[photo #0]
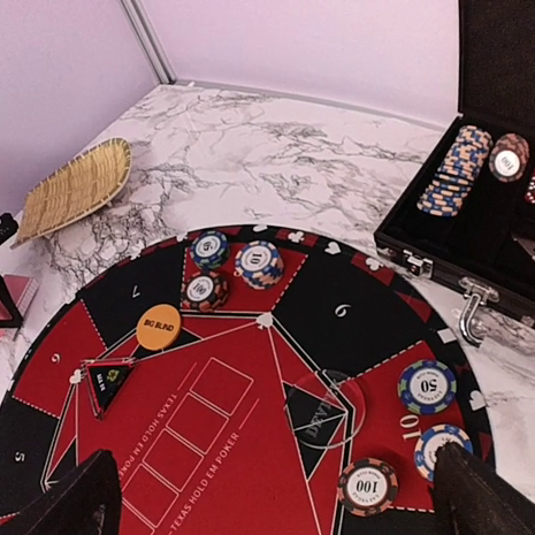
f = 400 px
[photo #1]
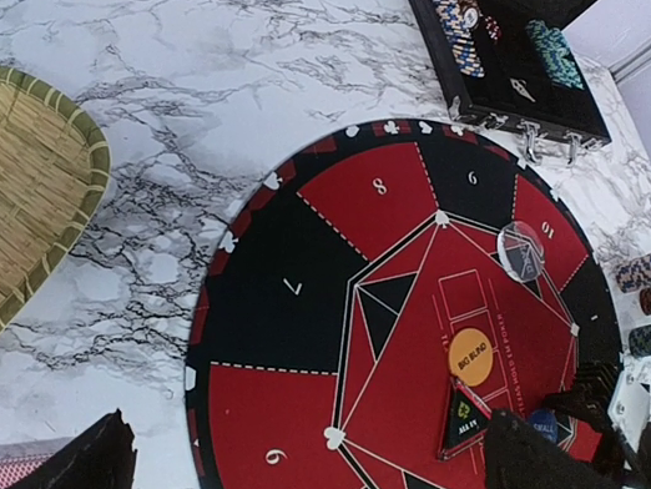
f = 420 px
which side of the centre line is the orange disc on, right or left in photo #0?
left
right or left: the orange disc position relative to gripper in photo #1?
right
